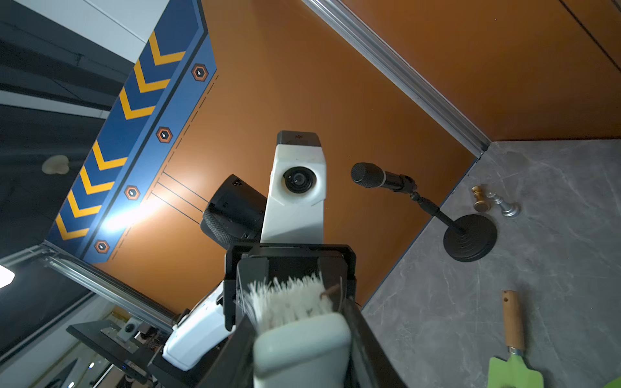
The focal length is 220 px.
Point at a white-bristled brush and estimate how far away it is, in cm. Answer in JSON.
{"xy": [302, 344], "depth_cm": 6.8}
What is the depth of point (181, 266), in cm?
70.7
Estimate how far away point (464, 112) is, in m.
0.62
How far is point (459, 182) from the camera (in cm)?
70.2
